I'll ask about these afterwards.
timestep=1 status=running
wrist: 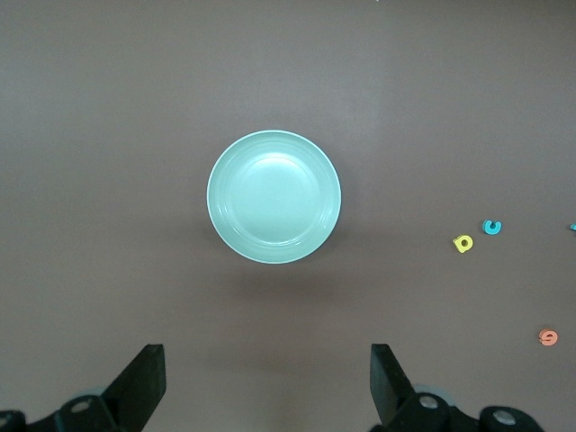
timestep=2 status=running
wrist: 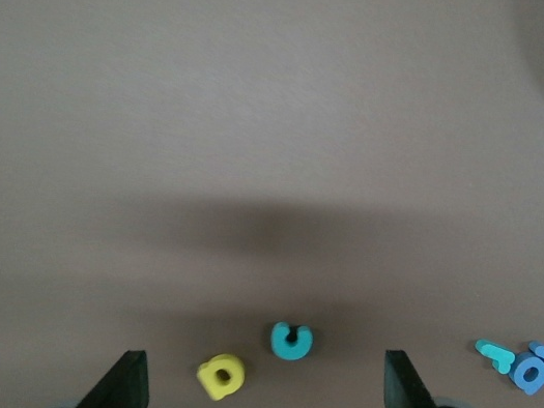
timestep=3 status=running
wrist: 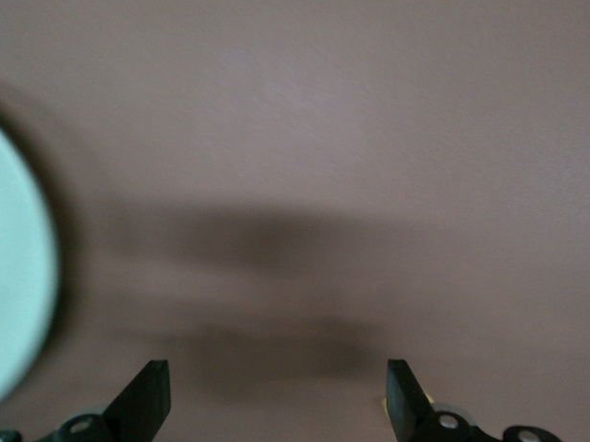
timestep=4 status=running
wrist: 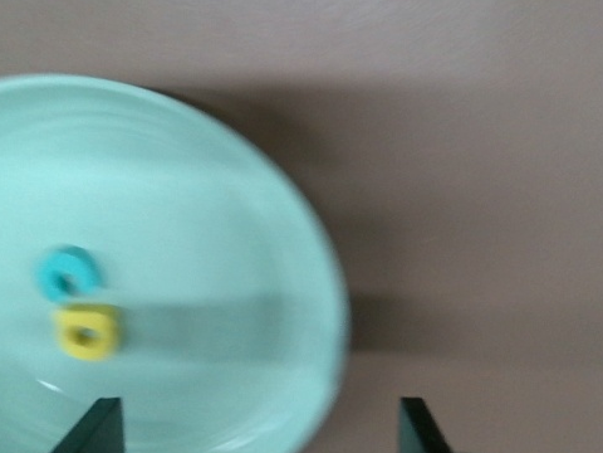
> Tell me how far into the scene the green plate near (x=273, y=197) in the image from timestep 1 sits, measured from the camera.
53.3 centimeters
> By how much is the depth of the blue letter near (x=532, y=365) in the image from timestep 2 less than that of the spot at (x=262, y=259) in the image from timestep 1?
27.3 centimeters
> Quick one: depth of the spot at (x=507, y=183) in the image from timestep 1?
52.9 centimeters
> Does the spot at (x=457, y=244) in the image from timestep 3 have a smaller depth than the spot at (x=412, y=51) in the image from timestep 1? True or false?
True
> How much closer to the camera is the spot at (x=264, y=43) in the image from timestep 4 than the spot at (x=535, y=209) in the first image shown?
35.4 centimeters
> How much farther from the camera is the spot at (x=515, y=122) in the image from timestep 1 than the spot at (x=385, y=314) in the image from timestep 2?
25.4 centimeters
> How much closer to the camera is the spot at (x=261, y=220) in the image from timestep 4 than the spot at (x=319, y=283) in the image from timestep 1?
36.9 centimeters
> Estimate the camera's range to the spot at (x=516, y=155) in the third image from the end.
24.9 centimeters
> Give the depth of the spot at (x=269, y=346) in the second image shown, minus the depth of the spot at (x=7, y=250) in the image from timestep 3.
6.9 centimeters
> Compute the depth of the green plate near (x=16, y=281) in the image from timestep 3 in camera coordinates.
19.2 centimeters
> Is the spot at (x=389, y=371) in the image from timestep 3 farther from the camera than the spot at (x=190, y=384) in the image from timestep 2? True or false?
False
